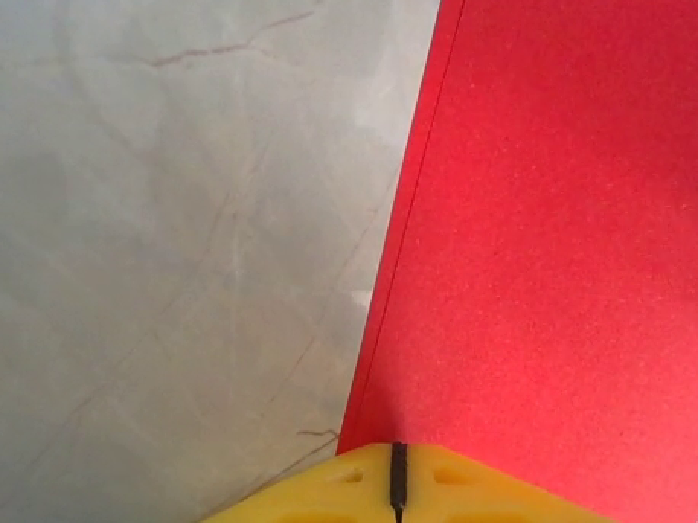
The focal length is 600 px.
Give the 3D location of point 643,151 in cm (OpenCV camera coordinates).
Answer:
(4.6, -1.7, 9.0)

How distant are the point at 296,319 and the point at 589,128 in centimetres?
5.0

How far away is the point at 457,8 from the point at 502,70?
1.0 cm

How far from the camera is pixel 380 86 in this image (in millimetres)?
68

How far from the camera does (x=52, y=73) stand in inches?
1.87

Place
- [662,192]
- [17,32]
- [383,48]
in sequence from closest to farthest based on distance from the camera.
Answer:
[17,32]
[383,48]
[662,192]

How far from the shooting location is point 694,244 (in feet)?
0.323

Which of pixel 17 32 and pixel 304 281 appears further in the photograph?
pixel 304 281

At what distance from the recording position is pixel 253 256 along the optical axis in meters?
0.065

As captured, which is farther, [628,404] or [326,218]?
[628,404]

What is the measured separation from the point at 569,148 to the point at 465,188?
1.8 centimetres

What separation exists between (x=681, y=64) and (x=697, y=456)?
81mm

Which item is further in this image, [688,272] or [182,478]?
[688,272]

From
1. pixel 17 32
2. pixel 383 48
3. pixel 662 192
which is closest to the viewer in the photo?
pixel 17 32

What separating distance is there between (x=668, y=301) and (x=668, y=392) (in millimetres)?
20

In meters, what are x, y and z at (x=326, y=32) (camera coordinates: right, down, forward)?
(-0.002, -0.024, 0.062)

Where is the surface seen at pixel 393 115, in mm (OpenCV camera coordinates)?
(5, -18, 71)

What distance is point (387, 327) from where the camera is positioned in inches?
3.25

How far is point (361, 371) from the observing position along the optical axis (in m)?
0.083

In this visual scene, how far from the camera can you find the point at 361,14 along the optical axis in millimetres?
63

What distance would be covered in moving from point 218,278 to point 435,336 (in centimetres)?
3.6

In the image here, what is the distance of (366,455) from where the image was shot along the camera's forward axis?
0.276 ft

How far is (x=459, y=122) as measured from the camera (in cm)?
7.6
